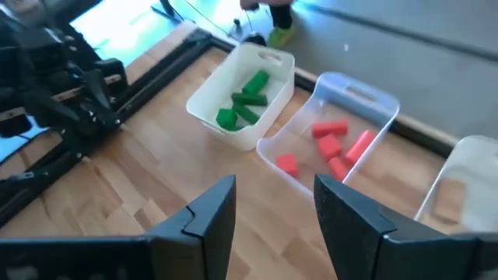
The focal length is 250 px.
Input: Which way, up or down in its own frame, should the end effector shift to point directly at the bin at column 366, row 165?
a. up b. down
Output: b
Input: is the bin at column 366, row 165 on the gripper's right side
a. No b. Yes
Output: b
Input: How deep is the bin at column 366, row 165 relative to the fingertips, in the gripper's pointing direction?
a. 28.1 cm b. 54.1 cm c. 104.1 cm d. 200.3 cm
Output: a
